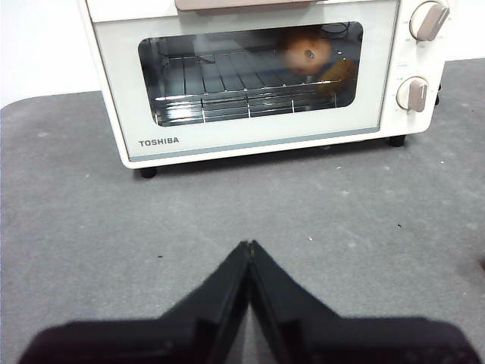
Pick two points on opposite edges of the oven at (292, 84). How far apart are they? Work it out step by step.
Real size ≈ 35.2 cm
Opposite edges: (101, 84), (439, 84)
Size in the image = 439 - 101 = 338 px
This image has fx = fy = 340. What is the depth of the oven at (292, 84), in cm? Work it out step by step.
Depth = focal length × real size / size in the image = 340 × 35.2 / 338 = 35.4 cm
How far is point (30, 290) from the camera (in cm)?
27.6
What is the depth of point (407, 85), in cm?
37.7
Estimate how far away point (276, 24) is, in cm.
32.4
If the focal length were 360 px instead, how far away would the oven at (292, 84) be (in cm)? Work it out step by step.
Depth = focal length × real size / size in the image = 360 × 35.2 / 338 = 37.5 cm
